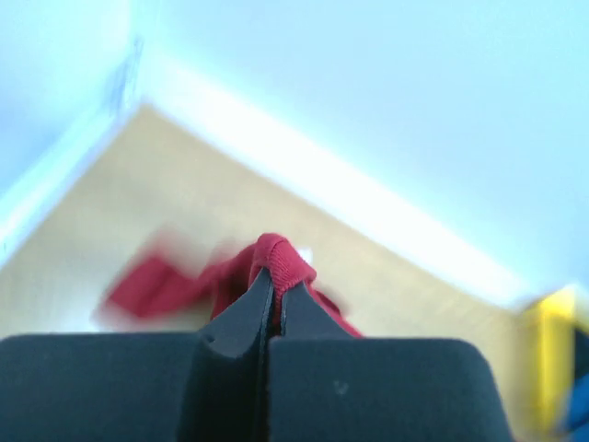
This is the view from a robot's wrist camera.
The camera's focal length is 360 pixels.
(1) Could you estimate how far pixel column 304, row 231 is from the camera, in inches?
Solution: About 22.4 inches
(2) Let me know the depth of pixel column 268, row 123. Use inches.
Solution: About 22.0 inches
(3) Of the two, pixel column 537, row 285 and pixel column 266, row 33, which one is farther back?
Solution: Pixel column 537, row 285
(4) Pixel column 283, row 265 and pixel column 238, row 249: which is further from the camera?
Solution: Pixel column 238, row 249
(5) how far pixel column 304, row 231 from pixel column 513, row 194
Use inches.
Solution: About 12.1 inches
